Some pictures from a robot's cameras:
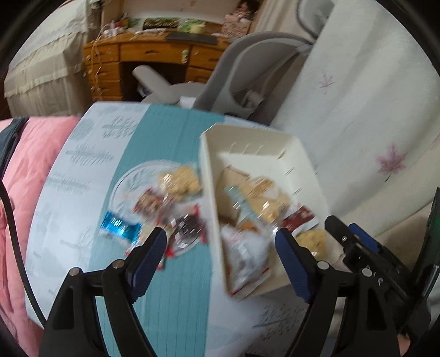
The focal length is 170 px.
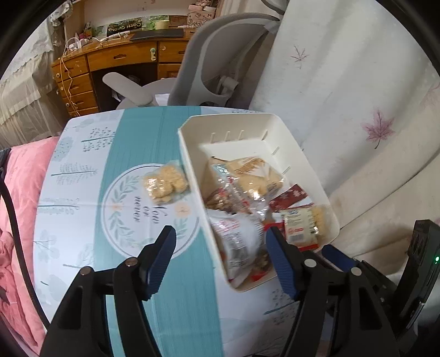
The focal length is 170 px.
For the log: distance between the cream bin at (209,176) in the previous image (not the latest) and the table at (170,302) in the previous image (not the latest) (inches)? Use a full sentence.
The distance of the cream bin at (209,176) in the previous image (not the latest) from the table at (170,302) in the previous image (not the latest) is about 9.1 inches.
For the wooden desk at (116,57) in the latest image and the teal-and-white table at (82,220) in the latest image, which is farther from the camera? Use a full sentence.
Of the wooden desk at (116,57) in the latest image and the teal-and-white table at (82,220) in the latest image, the camera is farther from the wooden desk.
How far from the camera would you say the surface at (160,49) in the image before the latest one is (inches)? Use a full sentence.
Relative to the camera, the surface at (160,49) in the image before the latest one sits at a depth of 29.2 inches.
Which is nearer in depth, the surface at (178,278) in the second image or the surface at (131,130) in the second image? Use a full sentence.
Between the surface at (178,278) in the second image and the surface at (131,130) in the second image, the one closer to the camera is the surface at (178,278) in the second image.
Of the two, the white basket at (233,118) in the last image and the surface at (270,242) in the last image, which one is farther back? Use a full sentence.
Of the white basket at (233,118) in the last image and the surface at (270,242) in the last image, the one with the larger depth is the white basket at (233,118) in the last image.
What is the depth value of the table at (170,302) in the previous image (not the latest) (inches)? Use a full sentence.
Seen from the camera, the table at (170,302) in the previous image (not the latest) lies at a depth of 9.3 inches.
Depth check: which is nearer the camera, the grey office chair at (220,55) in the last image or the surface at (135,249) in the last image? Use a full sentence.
From the camera's viewpoint, the closer of the grey office chair at (220,55) in the last image and the surface at (135,249) in the last image is the surface at (135,249) in the last image.
